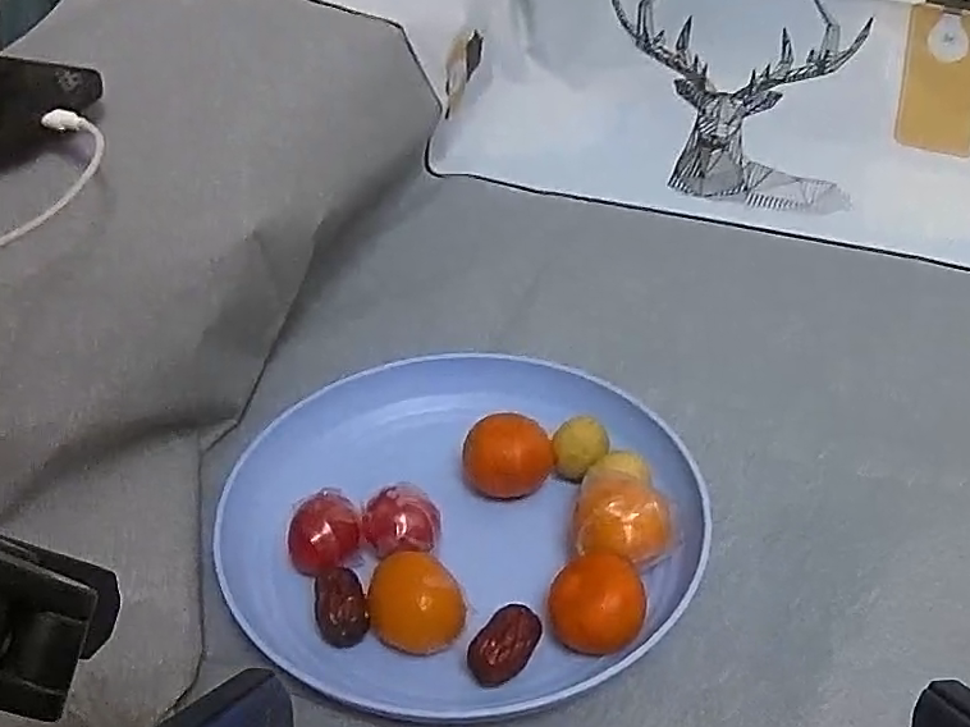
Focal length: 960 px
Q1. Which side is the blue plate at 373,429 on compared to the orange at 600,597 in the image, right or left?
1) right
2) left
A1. 2

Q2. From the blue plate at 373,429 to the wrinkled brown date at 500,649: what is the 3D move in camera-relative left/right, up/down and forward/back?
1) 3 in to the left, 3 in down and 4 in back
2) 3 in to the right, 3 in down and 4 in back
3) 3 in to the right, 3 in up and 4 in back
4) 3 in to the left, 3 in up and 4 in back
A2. 2

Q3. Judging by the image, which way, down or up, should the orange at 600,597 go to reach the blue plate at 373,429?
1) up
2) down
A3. 1

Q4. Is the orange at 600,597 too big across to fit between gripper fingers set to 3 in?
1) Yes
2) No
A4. 2

